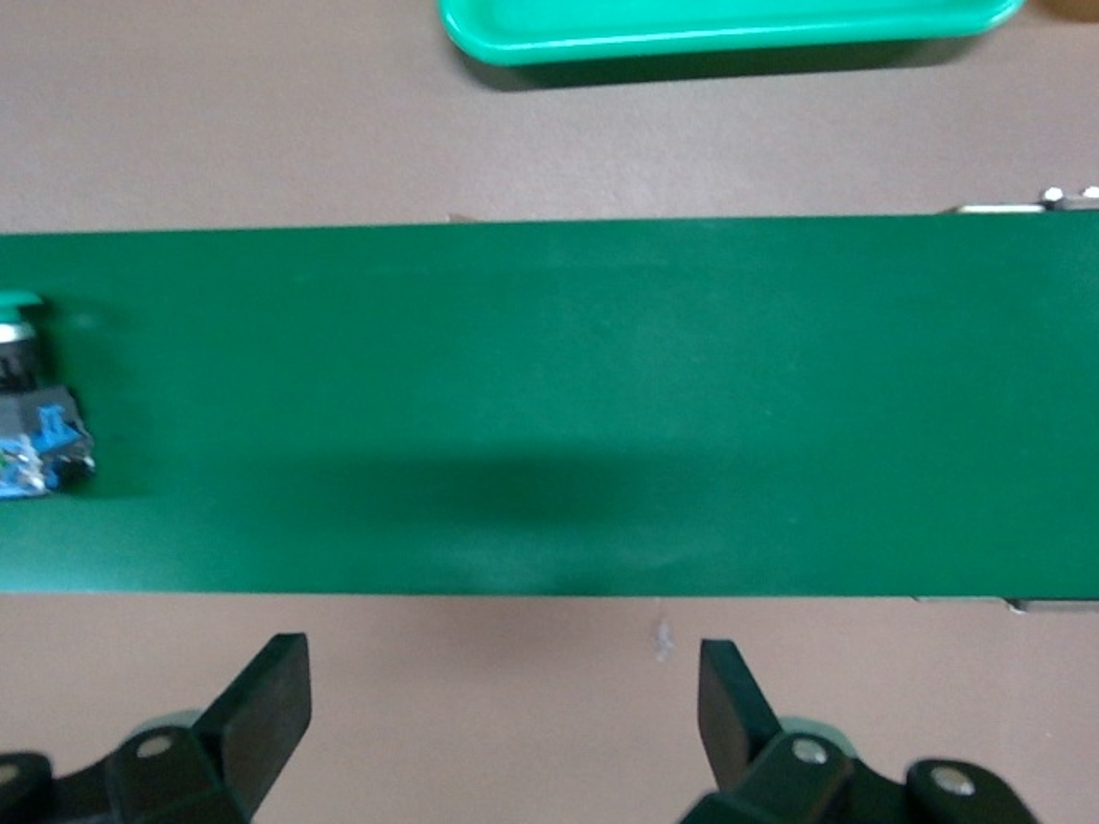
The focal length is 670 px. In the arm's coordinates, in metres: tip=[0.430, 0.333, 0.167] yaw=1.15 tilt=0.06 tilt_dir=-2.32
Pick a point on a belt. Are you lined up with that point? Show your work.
Belt: at (567, 404)
Where the gripper would land: (539, 540)
Gap right in the picture ≈ 0.012 m
Gap up in the picture ≈ 0.055 m
Picture right, in the arm's axes = (cos(yaw), sin(yaw)) = (cos(1.15), sin(1.15)) = (0.408, 0.913)
Picture up, in the arm's axes = (-sin(yaw), cos(yaw)) = (-0.913, 0.408)
Move = gap right · picture right + gap up · picture up = 0.012 · (0.408, 0.913) + 0.055 · (-0.913, 0.408) = (-0.045, 0.033) m
Goal = tip + move = (0.430, 0.333) + (-0.045, 0.033) = (0.385, 0.366) m
Distance to move = √((-0.045)² + 0.033²) = 0.056 m
Lined up (within 0.02 m)? 0.056 ≥ 0.02, so no
